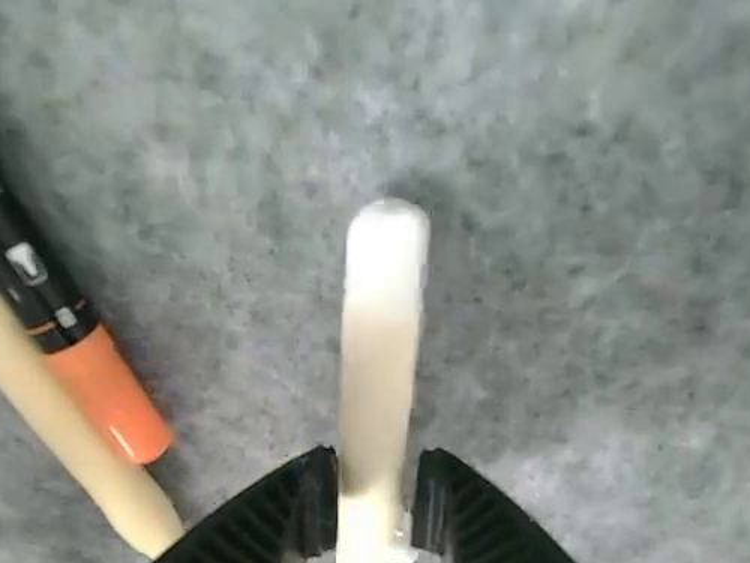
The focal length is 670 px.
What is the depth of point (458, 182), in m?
0.105
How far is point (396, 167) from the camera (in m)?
0.104
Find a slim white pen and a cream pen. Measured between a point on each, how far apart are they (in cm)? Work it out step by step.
Slim white pen: pixel (381, 331), depth ≈ 10.4 cm
Cream pen: pixel (9, 377), depth ≈ 11.3 cm
Gap in the image plane ≈ 6.2 cm
Depth gap = 11.3 − 10.4 = 0.9 cm
Distance = √(gap in the image plane² + depth gap²) = √(6.2² + 0.9²) = 6.3 cm
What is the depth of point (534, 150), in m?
0.102
